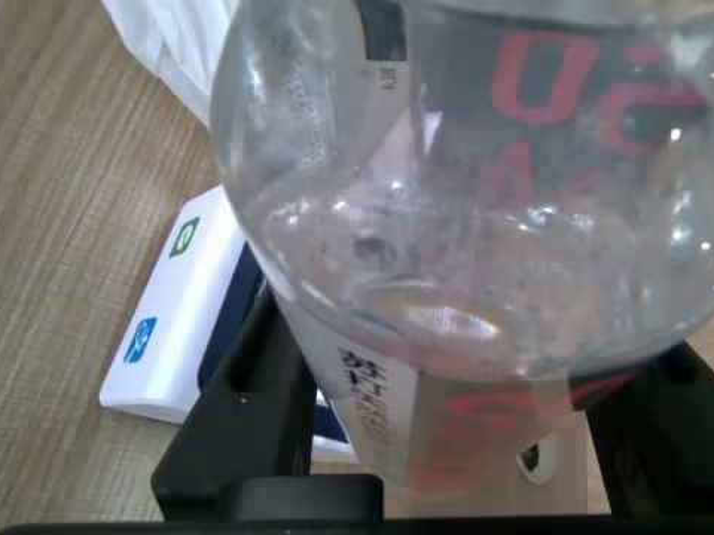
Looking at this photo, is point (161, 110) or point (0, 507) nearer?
point (0, 507)

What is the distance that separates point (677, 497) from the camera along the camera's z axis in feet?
0.21

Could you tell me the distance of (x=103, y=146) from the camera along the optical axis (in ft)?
0.74

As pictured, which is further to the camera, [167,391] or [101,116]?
[101,116]

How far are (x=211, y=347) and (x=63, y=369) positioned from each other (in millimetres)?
70

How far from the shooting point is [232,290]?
18.2 centimetres

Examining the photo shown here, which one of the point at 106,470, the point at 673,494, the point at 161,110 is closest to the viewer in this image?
the point at 673,494

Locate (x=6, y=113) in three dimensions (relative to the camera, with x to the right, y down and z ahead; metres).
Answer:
(-0.141, -0.062, 0.207)

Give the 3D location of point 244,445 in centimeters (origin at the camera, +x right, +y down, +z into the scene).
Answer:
(-1.6, 2.6, 7.2)

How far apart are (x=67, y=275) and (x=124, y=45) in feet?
0.38

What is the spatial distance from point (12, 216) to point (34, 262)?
20 millimetres

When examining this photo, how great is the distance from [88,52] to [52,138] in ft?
0.15

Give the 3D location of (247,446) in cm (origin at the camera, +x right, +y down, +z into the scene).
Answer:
(-1.6, 2.6, 7.2)

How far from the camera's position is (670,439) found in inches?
2.61

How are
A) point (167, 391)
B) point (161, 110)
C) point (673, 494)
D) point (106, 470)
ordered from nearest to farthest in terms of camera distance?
point (673, 494)
point (167, 391)
point (106, 470)
point (161, 110)

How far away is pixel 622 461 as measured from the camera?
0.08 metres

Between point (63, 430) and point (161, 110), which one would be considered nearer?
point (63, 430)

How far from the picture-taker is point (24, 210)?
20.3cm

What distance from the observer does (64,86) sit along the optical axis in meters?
0.22

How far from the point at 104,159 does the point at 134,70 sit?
49 millimetres

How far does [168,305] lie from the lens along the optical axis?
0.19m

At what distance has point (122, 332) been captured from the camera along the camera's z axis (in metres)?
0.21

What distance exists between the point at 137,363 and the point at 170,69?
5.28 inches
